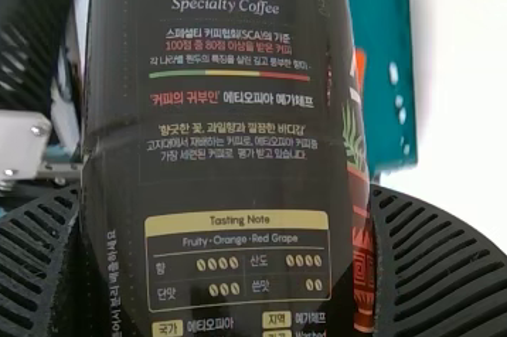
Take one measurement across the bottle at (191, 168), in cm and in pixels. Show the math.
Physical span ≈ 5.2 cm
Endpoints: (83, 170), (365, 167)
Apparent span = √((365 − 83)² + (170 − 167)²) = 282 px
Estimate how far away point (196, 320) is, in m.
0.089
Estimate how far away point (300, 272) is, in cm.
9.4
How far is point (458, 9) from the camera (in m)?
0.439
